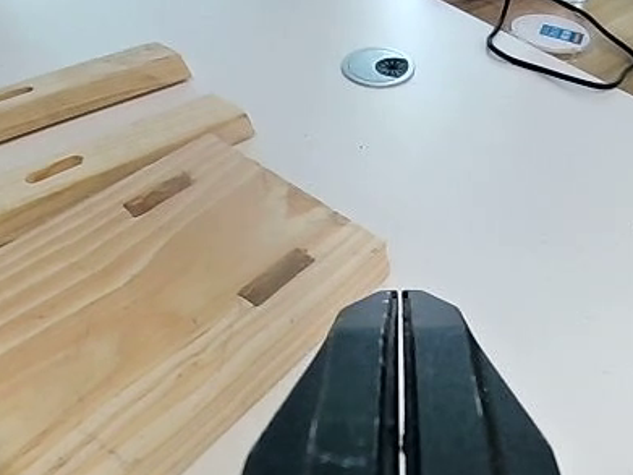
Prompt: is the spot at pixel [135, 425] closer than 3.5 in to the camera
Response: No.

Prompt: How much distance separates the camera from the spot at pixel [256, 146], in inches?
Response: 13.2 in.

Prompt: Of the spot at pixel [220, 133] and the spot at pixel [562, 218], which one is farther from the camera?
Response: The spot at pixel [220, 133].

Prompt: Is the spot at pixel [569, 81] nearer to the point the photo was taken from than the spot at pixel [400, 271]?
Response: No.

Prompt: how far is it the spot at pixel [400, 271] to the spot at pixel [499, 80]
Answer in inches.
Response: 7.8 in.

